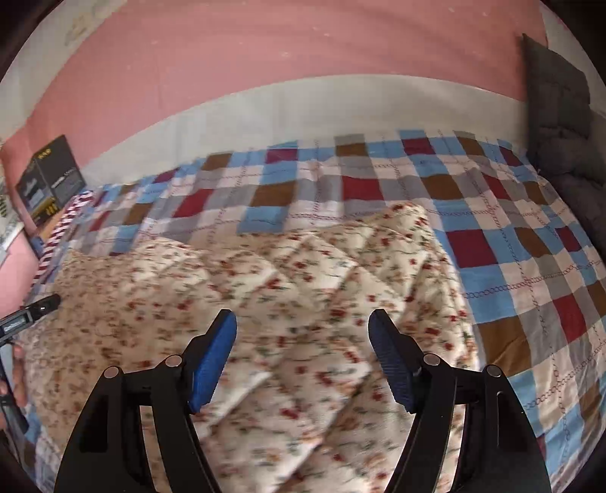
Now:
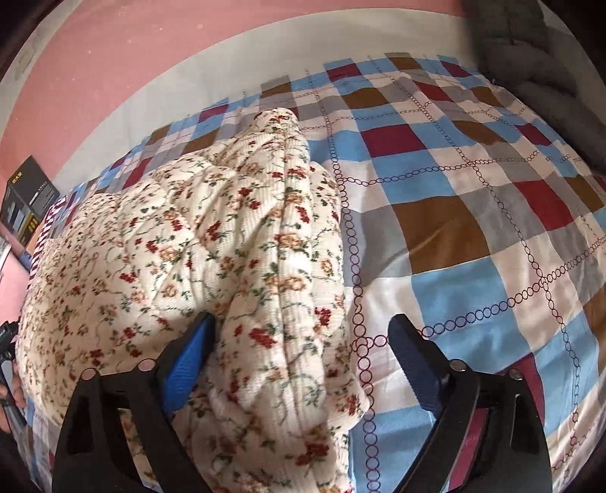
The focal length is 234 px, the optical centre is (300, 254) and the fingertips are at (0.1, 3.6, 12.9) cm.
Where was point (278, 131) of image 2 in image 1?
[427, 244]
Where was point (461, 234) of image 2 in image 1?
[518, 353]
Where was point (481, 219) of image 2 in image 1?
[530, 338]
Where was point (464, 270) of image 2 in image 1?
[516, 380]
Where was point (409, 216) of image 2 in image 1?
[488, 336]
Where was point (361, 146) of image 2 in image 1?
[448, 252]
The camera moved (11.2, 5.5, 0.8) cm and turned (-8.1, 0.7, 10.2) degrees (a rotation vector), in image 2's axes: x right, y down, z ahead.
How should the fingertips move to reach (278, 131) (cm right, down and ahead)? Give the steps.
Match in image 1: (427, 244)
Lens distortion: too large to triangulate
Depth by eye ≈ 16.2 cm
Right of the camera ≈ -1.8 cm
Down from the camera ≈ -9.5 cm
From the fingertips = (right, down, depth) − fingertips = (-1.8, -9.5, 16.2) − (0.1, 3.6, 12.9) = (-1.9, -13.1, 3.3) cm
Between the fingers? no
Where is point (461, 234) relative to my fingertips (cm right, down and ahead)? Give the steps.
Match in image 1: (518, 353)
Lens distortion: too large to triangulate
Depth by eye ≈ 15.2 cm
Right of the camera ≈ 12.6 cm
Down from the camera ≈ -1.5 cm
From the fingertips = (right, down, depth) − fingertips = (12.6, -1.5, 15.2) − (0.1, 3.6, 12.9) = (12.5, -5.1, 2.3) cm
Between the fingers? no
